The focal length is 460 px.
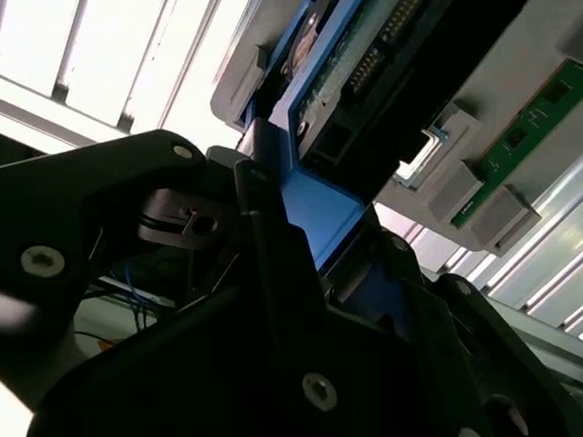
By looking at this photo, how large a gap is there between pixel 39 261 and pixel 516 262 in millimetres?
330

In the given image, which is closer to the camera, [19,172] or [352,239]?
[19,172]

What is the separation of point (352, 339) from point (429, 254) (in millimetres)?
253

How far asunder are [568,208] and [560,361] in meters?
0.15

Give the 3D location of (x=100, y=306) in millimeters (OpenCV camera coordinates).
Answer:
(-540, 248, 1272)

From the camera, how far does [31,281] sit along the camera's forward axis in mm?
62

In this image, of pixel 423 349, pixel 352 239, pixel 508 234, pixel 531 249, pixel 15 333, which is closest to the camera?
pixel 15 333

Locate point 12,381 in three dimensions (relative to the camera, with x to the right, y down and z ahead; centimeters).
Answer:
(-3.7, 2.2, 5.9)

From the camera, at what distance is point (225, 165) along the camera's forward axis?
0.391 feet

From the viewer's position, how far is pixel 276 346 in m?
0.07

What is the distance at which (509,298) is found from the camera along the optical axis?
1.149 ft

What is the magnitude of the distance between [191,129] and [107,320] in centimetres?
118.9

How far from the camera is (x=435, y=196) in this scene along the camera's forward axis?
28.6 centimetres

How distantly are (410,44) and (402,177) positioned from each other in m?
0.18

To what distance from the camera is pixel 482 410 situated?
0.250ft

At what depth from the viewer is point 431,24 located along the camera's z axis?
9.7 cm

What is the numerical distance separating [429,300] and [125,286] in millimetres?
1136

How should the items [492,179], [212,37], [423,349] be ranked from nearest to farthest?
[423,349]
[212,37]
[492,179]

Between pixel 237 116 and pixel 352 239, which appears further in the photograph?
pixel 237 116

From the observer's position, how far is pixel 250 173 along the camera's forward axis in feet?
0.37

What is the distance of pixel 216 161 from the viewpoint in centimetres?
11.8

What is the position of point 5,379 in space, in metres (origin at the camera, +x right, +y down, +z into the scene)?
(-0.038, 0.021, 0.059)

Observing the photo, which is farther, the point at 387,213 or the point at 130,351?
the point at 387,213
